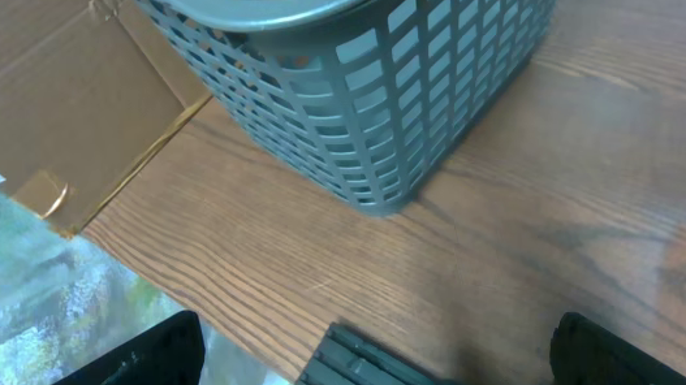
- the surface at column 529, row 68 z distance from camera (centimeters): 50
- the surface at column 557, row 275 depth (centimeters): 37
- the surface at column 137, row 9 z-depth (centimeters): 49
- farther one between the surface at column 557, row 103 and the surface at column 379, row 197: surface at column 557, row 103
